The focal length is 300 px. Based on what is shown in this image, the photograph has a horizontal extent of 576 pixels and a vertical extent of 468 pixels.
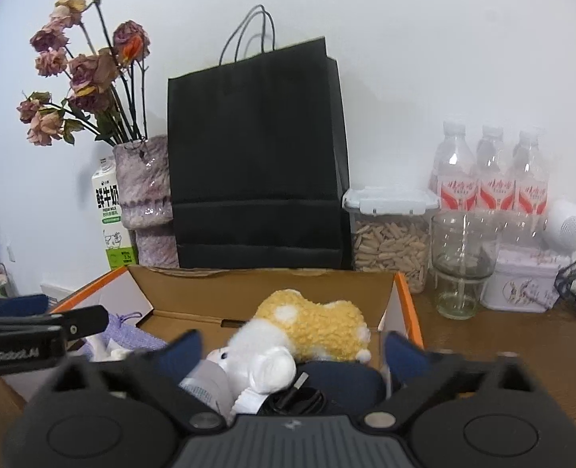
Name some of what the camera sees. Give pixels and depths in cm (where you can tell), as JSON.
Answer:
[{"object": "tin", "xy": [520, 282], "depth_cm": 27.6}, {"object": "black cable", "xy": [293, 398]}, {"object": "glass jar", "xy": [460, 262]}, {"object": "seed container", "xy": [391, 238], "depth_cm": 34.7}, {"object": "yellow plush toy", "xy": [313, 326], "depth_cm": 23.2}, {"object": "white wad", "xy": [271, 368], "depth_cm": 16.8}]

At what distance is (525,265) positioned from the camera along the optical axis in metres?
0.27

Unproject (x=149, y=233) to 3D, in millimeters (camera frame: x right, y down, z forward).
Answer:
(-238, -5, 473)

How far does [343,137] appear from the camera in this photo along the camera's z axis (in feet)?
1.29

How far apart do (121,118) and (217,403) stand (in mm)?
448

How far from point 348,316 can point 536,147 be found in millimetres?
383

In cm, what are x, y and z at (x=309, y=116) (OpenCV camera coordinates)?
(2.5, -13.9, 33.2)

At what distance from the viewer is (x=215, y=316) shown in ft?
1.10

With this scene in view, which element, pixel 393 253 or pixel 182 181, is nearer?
pixel 393 253

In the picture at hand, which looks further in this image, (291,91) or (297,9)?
(297,9)

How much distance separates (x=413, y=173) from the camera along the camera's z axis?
16.51 inches

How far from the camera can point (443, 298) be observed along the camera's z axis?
1.022ft

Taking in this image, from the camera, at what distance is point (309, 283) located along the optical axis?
0.29 m

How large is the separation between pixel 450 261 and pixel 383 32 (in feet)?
1.16

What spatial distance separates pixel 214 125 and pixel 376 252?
0.28m

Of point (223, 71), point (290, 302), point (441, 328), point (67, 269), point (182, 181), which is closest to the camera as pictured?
point (290, 302)

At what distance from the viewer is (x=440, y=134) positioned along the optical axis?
15.27 inches

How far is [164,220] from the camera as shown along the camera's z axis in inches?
17.99
